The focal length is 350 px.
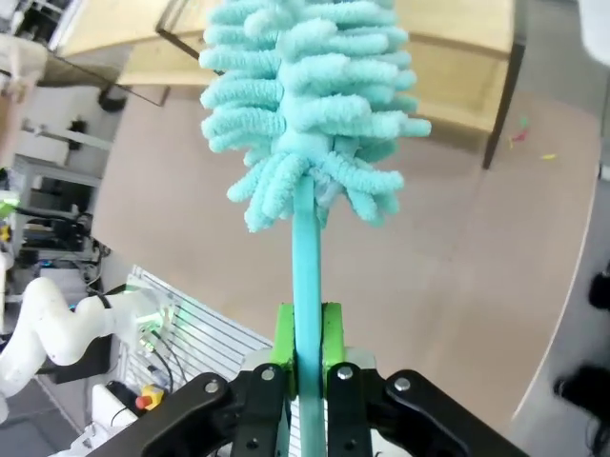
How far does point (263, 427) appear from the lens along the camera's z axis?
0.078m

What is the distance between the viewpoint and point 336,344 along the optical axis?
0.116 metres

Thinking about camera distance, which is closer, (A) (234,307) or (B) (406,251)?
(B) (406,251)

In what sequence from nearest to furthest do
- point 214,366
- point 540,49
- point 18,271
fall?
point 540,49 < point 214,366 < point 18,271

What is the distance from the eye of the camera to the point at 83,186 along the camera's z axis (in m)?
2.110

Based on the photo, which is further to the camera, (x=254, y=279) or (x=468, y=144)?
(x=254, y=279)

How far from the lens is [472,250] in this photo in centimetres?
52.3

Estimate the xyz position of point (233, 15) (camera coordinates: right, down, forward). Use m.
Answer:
(-0.026, -0.079, 0.104)

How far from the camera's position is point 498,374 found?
48.6 cm

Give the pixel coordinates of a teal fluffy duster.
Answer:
(306, 105)

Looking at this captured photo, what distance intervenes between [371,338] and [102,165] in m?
2.546

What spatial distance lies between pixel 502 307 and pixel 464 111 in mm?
320

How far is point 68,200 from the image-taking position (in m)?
2.094

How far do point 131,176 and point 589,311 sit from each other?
1697 mm

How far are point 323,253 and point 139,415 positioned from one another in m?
0.831

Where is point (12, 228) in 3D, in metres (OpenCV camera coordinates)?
(-1.846, -0.048, 1.615)

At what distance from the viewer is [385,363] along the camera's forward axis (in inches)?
22.46

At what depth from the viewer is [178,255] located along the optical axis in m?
0.781
